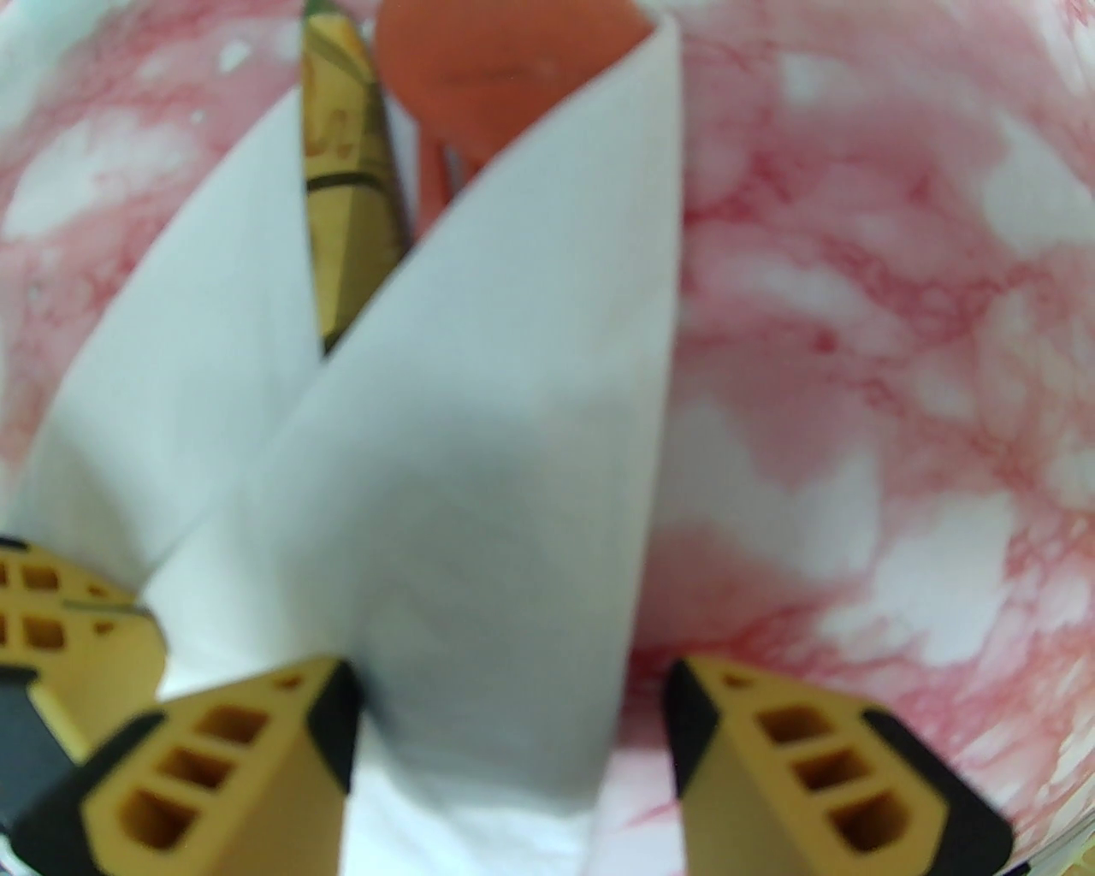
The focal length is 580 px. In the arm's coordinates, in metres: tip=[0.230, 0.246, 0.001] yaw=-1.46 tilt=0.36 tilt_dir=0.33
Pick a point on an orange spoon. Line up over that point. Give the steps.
Orange spoon: at (505, 78)
Spot straight below the gripper: (527, 695)
Error right in the image ≈ -0.003 m
Error up in the image ≈ 0.098 m
Image right, in the arm's axes = (cos(yaw), sin(yaw)) = (cos(-1.46), sin(-1.46)) = (0.111, -0.994)
Image up, in the arm's axes = (-sin(yaw), cos(yaw)) = (0.994, 0.111)
Move = error right × image right + error up × image up = -0.003 × (0.111, -0.994) + 0.098 × (0.994, 0.111) = (0.097, 0.014) m
Goal = tip + move = (0.230, 0.246) + (0.097, 0.014) = (0.327, 0.260) m
Distance to move = √(0.097² + 0.014²) = 0.098 m
Already lined up (within 0.02 m)? 0.098 ≥ 0.02, so no
